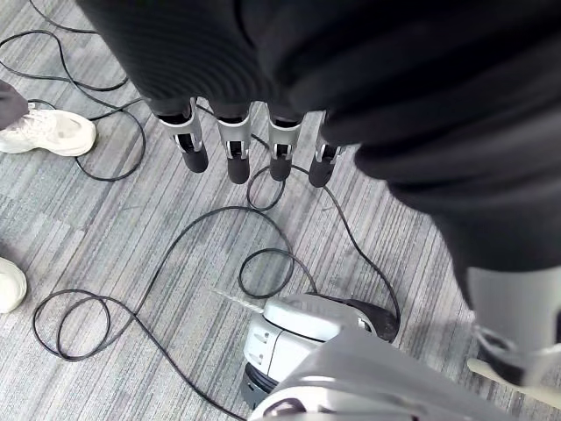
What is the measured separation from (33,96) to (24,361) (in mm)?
611

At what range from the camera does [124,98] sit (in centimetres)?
64.4

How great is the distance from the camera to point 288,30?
54 millimetres

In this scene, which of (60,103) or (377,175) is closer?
(377,175)

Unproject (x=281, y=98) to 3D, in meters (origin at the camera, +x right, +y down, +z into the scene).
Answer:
(-0.001, -0.034, 0.076)

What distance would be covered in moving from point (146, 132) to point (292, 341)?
57.2cm

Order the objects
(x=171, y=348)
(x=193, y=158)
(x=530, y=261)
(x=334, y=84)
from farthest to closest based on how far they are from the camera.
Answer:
(x=171, y=348) > (x=193, y=158) > (x=530, y=261) > (x=334, y=84)

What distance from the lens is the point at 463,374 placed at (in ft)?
1.611

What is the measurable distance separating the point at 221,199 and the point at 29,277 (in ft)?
1.399

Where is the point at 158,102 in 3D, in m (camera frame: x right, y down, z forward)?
(-0.050, -0.045, 0.102)

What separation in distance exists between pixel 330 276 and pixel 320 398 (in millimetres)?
358

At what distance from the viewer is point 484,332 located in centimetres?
11.5

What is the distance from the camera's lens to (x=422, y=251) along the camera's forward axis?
0.540 meters

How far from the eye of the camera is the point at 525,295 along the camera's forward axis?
0.092 meters

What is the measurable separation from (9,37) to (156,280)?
2.680ft

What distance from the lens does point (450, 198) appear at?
67 millimetres

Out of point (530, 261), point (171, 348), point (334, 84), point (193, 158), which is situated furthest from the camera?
point (171, 348)

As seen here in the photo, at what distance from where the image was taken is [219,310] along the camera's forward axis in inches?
20.52

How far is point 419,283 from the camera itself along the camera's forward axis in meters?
0.527

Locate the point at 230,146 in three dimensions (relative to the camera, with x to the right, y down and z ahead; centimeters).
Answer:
(-3.8, -4.9, 17.8)

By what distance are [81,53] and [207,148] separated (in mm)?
441

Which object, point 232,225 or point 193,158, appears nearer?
point 193,158
